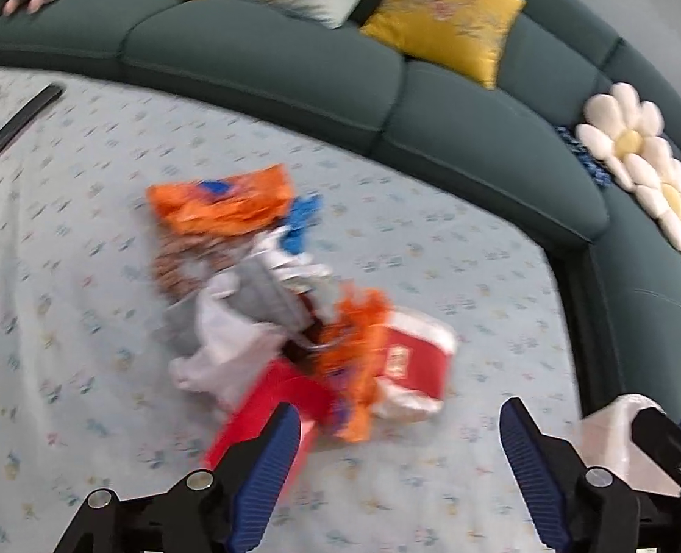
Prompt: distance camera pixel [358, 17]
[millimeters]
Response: 990mm

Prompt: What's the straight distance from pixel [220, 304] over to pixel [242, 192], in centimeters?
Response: 16.0cm

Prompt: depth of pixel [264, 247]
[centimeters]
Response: 32.4cm

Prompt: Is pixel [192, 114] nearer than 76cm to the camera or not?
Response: yes

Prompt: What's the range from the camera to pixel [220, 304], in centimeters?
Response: 25.8cm

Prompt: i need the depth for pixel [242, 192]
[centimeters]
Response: 37.7cm

